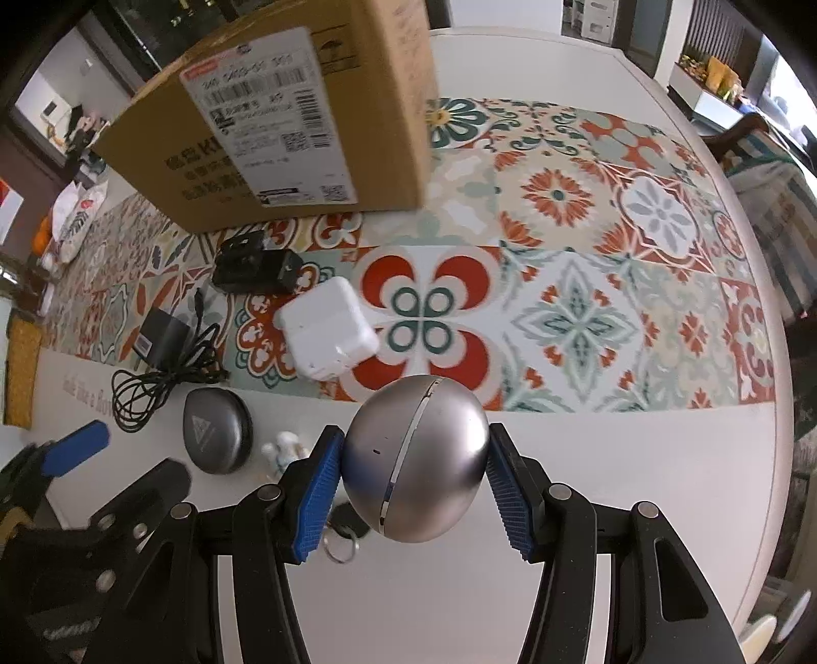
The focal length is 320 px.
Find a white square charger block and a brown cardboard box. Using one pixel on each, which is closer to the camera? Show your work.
White square charger block: pixel (327, 332), depth ≈ 15.3 cm
Brown cardboard box: pixel (286, 127), depth ≈ 12.7 cm
Compare the depths: 12.7 < 15.3
Answer: brown cardboard box
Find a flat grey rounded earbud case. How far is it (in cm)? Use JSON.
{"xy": [219, 434], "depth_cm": 15.2}
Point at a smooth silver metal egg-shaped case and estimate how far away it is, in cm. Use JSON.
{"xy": [415, 459], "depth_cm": 9.5}
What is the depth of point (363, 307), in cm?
18.6
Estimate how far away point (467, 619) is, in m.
0.129
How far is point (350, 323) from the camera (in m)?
0.153
